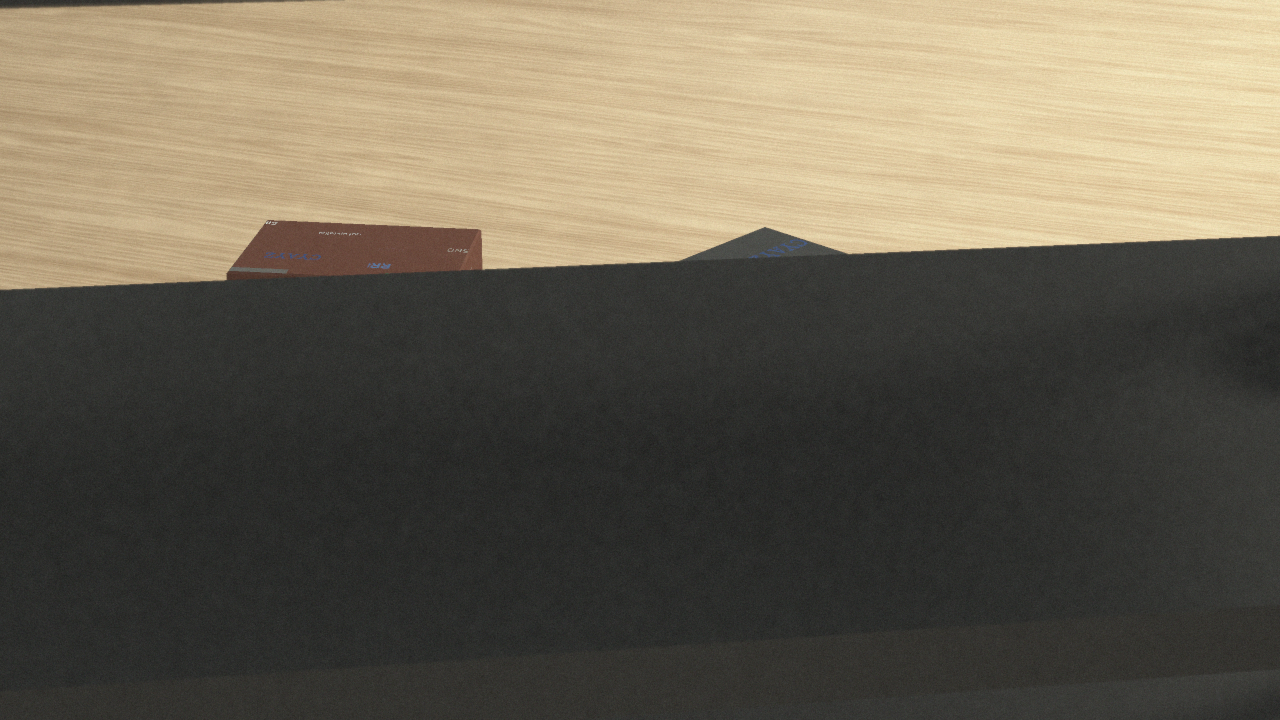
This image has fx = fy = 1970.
Q1. Compute the norm of the vector from point (736,252) to point (989,482).
(a) 18 inches
(b) 40 inches
(c) 27 inches
(d) 60 inches
A1. a

Q2. Compute the norm of the vector from point (489,259) to point (251,657).
(a) 10 inches
(b) 22 inches
A2. b

Q3. Compute the norm of the vector from point (80,90) to point (275,313).
(a) 58 inches
(b) 28 inches
(c) 119 inches
(d) 14 inches
A3. b

Q4. Which has the larger distance to the camera, point (275,313) or point (736,252)?
(a) point (736,252)
(b) point (275,313)
A4. a

Q5. Which is the more faraway one, point (294,340) or point (989,482)?
(a) point (294,340)
(b) point (989,482)
A5. a

